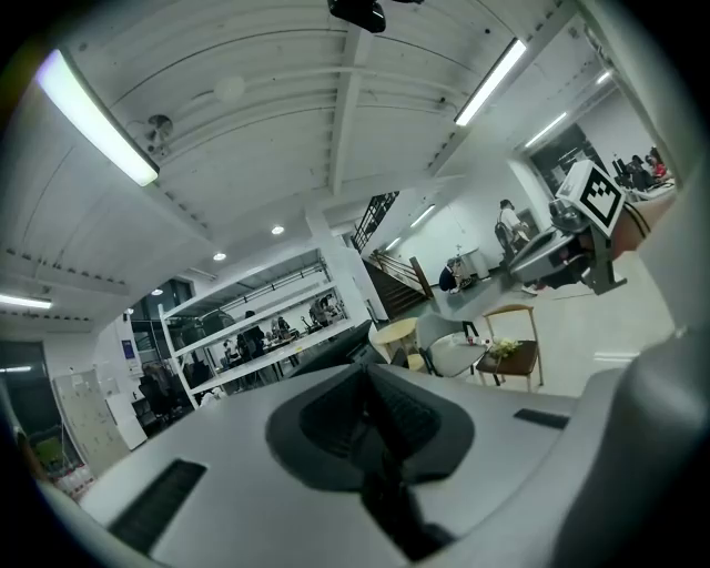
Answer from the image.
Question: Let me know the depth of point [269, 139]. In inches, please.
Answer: About 48in

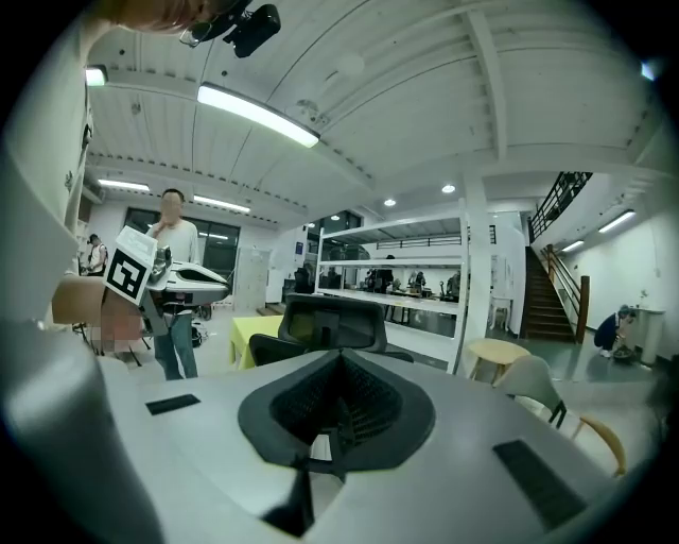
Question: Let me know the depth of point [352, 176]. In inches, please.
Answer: About 87in

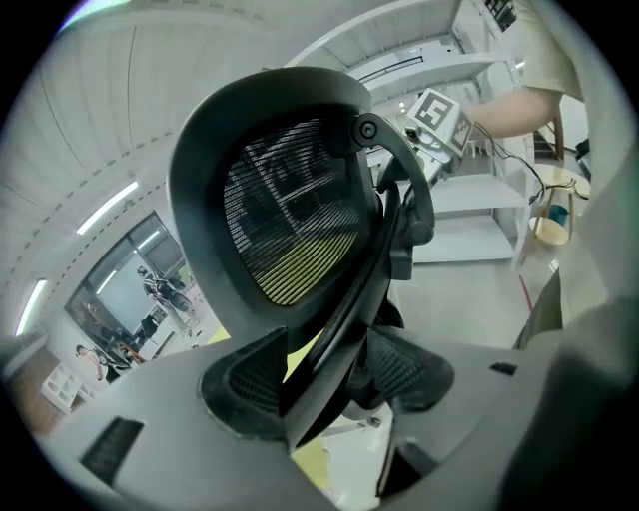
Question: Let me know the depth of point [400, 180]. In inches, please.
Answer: About 10in

